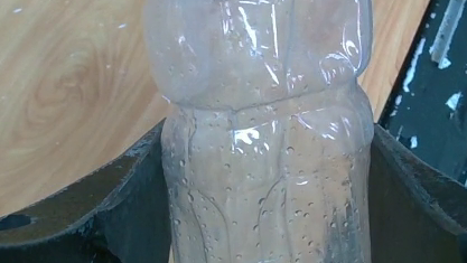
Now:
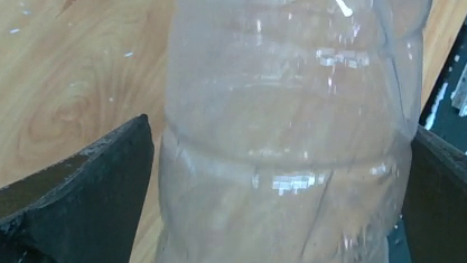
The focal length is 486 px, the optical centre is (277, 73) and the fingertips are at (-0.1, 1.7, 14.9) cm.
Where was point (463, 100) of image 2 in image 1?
[441, 54]
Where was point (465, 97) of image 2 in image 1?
[443, 52]
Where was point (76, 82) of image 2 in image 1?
[76, 52]
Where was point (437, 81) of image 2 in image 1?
[415, 37]
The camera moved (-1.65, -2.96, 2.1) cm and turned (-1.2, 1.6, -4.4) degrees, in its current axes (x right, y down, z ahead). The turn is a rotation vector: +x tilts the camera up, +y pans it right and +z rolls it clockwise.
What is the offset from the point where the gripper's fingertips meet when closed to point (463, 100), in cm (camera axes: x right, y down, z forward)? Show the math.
Same point in image 1: (441, 54)
Lens distortion: small
Without the rotation = (441, 54) rotated by (1.2, -1.6, 4.4) degrees = (428, 56)
Shift in y = 56 - 100 = -44 px
Pixels from centre = 56 - 73 = -17 px
Depth = (focal length × move down - pixels from centre × move ahead) / shift = (486 × (-2.96) - (-17) × 2.1) / (-44) = (-1438.56 - (-35.7)) / (-44) = -1402.86 / (-44) = 31.9 cm
Right of the camera = (x - centre x) × depth / focal length = (463 - 277) × 31.9 / 486 = 12.2 cm
Down from the camera = (y - centre y) × depth / focal length = (100 - 73) × 31.9 / 486 = 1.8 cm
From the fingertips = (right, down, depth) - fingertips = (12.2, 1.8, 31.9) - (-0.1, 1.7, 14.9) = (12.3, 0.1, 17.0) cm
Between the fingers? no
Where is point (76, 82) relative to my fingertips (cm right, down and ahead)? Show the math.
Same point in image 1: (76, 52)
Lens distortion: small
Without the rotation = (76, 52) rotated by (1.2, -1.6, 4.4) degrees = (62, 25)
Shift in y = 25 - 82 = -57 px
Pixels from centre = 25 - 73 = -48 px
Depth = (focal length × move down - pixels from centre × move ahead) / shift = (486 × (-2.96) - (-48) × 2.1) / (-57) = (-1438.56 - (-100.8)) / (-57) = -1337.76 / (-57) = 23.5 cm
Right of the camera = (x - centre x) × depth / focal length = (76 - 277) × 23.5 / 486 = -9.7 cm
Down from the camera = (y - centre y) × depth / focal length = (82 - 73) × 23.5 / 486 = 0.4 cm
From the fingertips = (right, down, depth) - fingertips = (-9.7, 0.4, 23.5) - (-0.1, 1.7, 14.9) = (-9.6, -1.3, 8.6) cm
Between the fingers? no
